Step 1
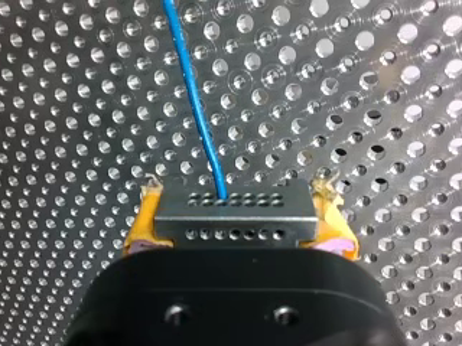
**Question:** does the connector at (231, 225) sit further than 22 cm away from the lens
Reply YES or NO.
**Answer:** NO.

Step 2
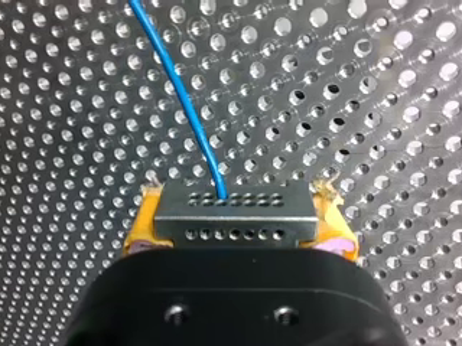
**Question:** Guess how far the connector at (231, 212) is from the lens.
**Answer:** About 11.2 cm.

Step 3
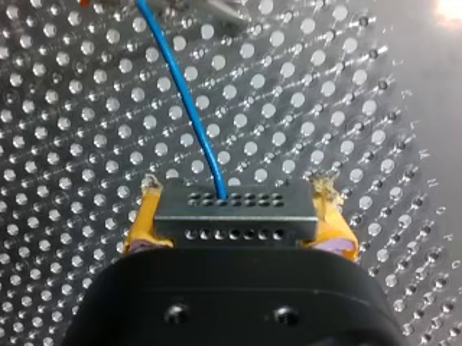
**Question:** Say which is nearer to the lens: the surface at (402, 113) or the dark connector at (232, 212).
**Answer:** The dark connector at (232, 212).

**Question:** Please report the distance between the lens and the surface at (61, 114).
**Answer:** About 31.0 cm.

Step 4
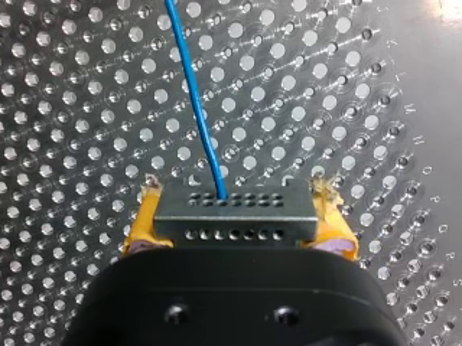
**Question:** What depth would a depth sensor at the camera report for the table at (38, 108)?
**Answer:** About 29.9 cm.

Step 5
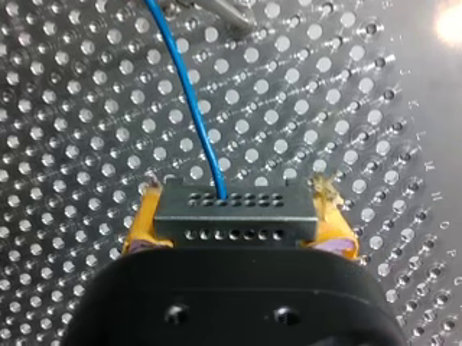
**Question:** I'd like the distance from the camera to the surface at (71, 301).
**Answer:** About 33.9 cm.

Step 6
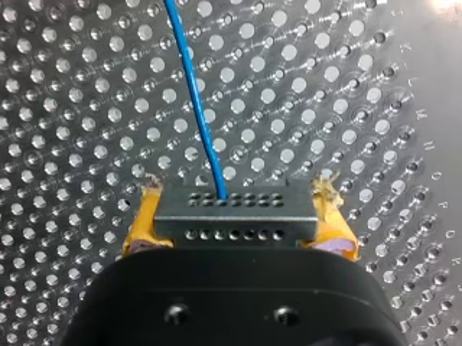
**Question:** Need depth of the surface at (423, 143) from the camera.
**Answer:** About 26.4 cm.

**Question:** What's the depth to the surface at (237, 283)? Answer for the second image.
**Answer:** About 7.9 cm.

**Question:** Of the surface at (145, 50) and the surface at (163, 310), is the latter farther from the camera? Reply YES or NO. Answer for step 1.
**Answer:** NO.

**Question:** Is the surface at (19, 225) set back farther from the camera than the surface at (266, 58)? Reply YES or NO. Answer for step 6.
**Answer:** YES.

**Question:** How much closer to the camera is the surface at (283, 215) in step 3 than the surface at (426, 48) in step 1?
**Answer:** 9.8 cm.

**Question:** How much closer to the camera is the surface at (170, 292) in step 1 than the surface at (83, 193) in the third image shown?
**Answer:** 24.8 cm.

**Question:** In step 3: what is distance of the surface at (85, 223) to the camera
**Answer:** About 32.9 cm.

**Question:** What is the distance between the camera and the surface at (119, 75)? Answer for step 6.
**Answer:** About 28.0 cm.

